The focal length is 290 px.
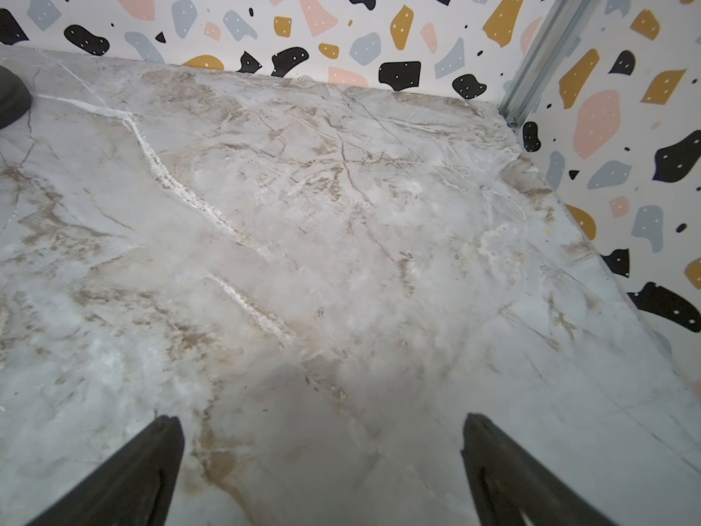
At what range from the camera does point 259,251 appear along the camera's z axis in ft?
0.659

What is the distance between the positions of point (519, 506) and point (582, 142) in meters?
0.400

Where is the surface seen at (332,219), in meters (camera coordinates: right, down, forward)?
(-0.015, -0.032, 0.232)

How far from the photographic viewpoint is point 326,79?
1.312 ft

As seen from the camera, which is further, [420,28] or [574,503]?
[420,28]

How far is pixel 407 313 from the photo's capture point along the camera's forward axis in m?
0.196

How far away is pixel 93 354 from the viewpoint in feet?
0.466

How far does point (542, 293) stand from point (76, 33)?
565 mm

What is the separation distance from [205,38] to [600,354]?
0.489 metres

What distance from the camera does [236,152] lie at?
0.850ft

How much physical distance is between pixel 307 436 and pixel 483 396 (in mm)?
100

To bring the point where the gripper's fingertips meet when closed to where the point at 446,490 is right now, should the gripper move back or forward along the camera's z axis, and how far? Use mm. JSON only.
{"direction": "forward", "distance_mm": 49}

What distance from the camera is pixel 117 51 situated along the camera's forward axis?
348 mm

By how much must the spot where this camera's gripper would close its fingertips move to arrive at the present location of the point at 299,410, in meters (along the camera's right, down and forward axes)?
(-0.018, 0.020, 0.054)

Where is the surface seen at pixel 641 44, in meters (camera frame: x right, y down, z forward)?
(0.273, -0.193, 0.306)

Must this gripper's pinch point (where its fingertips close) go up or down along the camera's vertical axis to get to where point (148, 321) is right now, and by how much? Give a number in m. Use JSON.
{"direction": "up", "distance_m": 0.019}

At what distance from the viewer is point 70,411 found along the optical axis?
126mm

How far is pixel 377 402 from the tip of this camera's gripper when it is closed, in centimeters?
7.1

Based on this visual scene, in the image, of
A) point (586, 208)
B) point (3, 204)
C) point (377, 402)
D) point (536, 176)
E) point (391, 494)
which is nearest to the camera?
point (391, 494)

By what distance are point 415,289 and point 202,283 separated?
0.141m

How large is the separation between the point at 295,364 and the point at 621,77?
40.6 cm

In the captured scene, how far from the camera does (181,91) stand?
0.301 m

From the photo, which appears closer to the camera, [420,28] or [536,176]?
[536,176]

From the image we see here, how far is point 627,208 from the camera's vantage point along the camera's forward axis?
1.022 ft

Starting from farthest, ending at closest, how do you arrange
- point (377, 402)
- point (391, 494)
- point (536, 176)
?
point (536, 176) > point (377, 402) > point (391, 494)

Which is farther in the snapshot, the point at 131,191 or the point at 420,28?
the point at 420,28

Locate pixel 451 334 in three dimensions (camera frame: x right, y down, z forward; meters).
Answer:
(0.062, 0.042, 0.193)
